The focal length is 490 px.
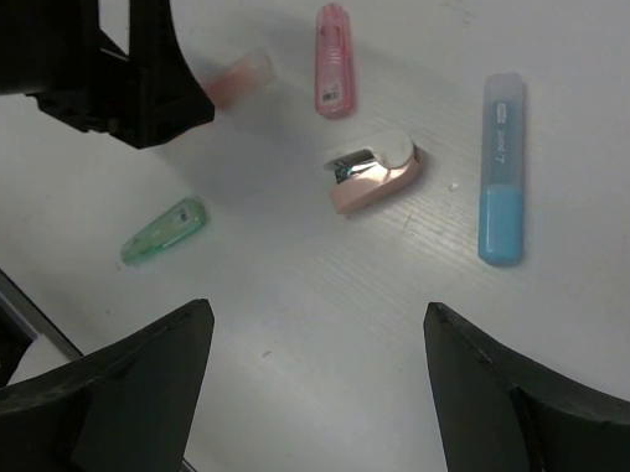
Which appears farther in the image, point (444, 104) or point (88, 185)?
point (88, 185)

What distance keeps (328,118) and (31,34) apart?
0.608 ft

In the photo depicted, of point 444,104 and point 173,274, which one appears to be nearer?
point 444,104

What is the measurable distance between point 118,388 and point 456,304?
0.814ft

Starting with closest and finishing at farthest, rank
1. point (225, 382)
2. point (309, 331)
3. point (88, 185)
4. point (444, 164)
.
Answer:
point (444, 164) → point (309, 331) → point (225, 382) → point (88, 185)

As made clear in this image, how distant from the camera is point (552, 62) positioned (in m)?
0.298

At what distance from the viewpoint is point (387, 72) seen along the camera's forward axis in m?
0.343

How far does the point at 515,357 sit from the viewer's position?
3.79 inches

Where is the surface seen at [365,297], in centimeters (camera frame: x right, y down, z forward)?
(3.4, 4.2, 32.8)

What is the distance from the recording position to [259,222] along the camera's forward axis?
371mm

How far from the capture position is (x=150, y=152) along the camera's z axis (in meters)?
0.425

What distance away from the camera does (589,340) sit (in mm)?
269

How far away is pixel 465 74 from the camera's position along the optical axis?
320 mm

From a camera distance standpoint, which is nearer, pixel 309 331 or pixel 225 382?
pixel 309 331

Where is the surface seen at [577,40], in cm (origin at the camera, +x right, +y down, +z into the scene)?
(16.1, -12.0, 29.3)

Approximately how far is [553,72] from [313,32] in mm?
176

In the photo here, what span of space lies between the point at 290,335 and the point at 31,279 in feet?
0.921

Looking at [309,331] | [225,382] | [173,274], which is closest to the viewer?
[309,331]

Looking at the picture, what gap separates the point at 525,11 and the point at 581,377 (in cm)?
22.9

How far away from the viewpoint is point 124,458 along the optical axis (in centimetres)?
9.1

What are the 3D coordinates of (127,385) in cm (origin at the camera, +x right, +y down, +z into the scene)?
(-3.5, 2.8, 9.2)

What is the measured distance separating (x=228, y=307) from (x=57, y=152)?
24.7 centimetres

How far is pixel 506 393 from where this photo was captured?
0.078 meters
